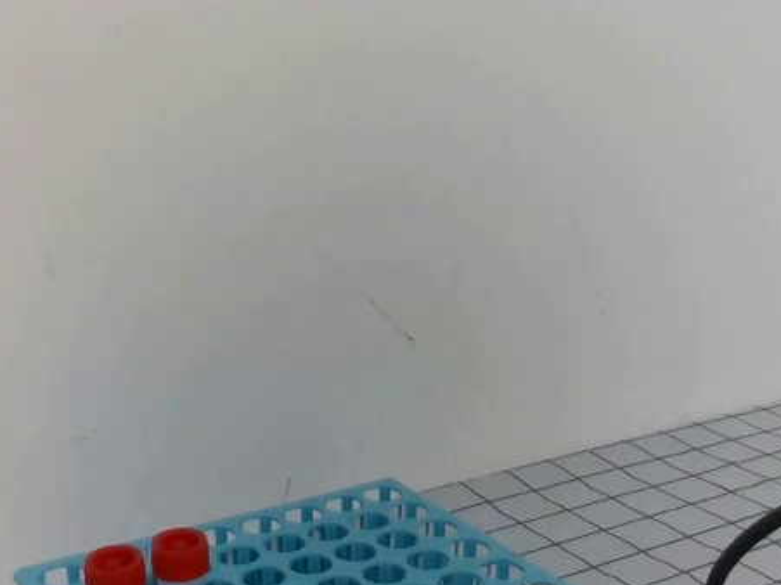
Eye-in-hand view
Would the red cap at (179, 549) be on the right or left hand side of a person looking over the camera's shoulder? Answer: left
If I poke the red cap at (179, 549) on its right side, will it slide toward the centre of the photo? Answer: no
